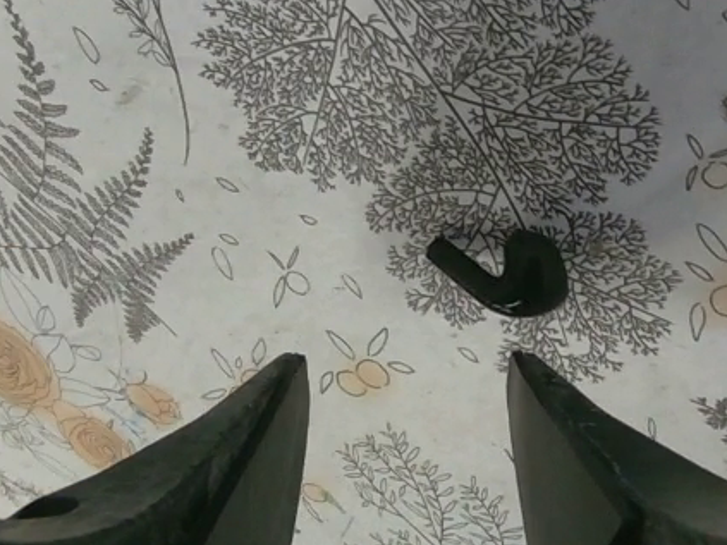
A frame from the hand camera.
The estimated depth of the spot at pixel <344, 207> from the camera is 17 centimeters.
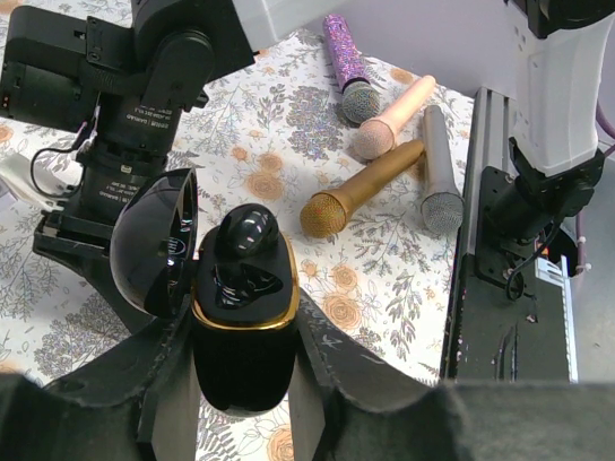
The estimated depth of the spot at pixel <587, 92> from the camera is 43 centimeters.
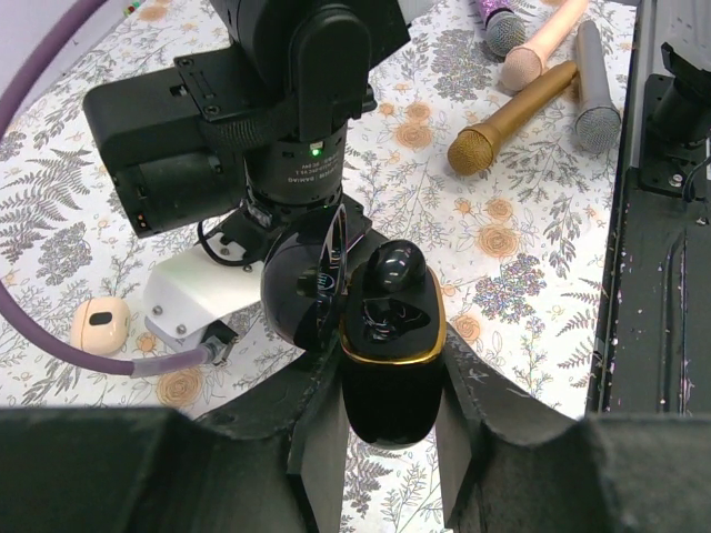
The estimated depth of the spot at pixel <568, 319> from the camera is 43 centimeters.
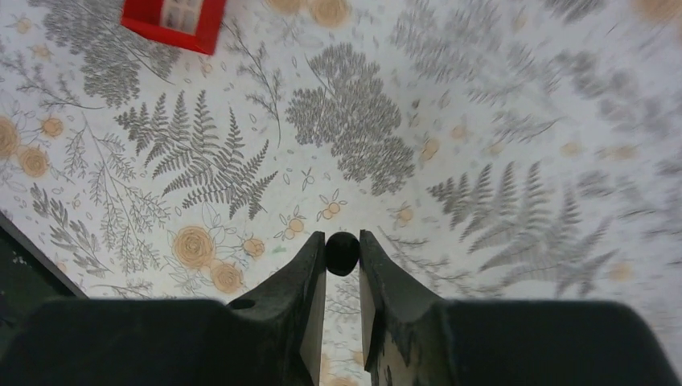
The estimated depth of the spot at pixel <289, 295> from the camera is 8 centimeters.
